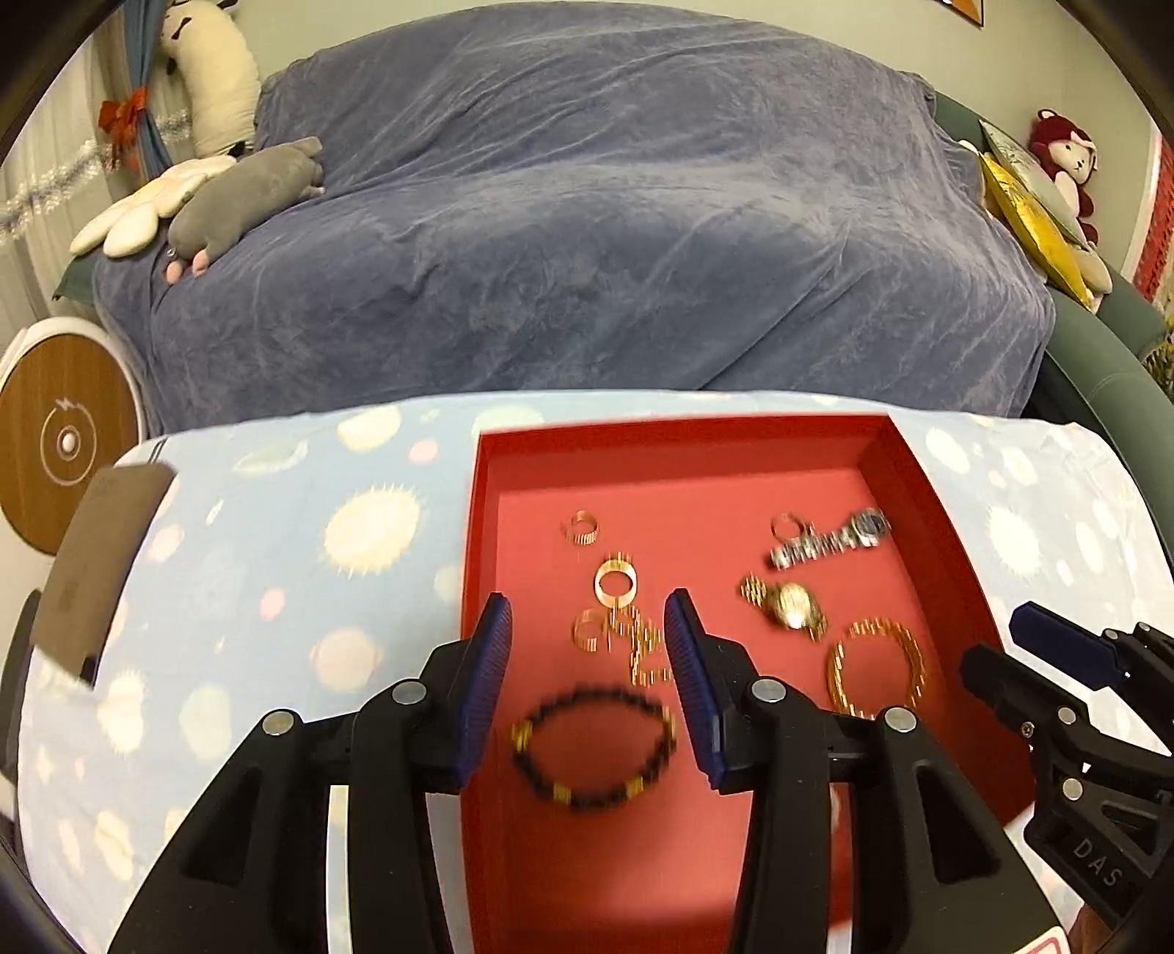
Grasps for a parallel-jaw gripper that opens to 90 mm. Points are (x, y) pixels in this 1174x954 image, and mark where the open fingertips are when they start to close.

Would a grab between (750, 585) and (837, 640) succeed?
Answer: No

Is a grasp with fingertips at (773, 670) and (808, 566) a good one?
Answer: Yes

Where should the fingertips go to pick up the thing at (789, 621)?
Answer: [[773, 649], [807, 583]]

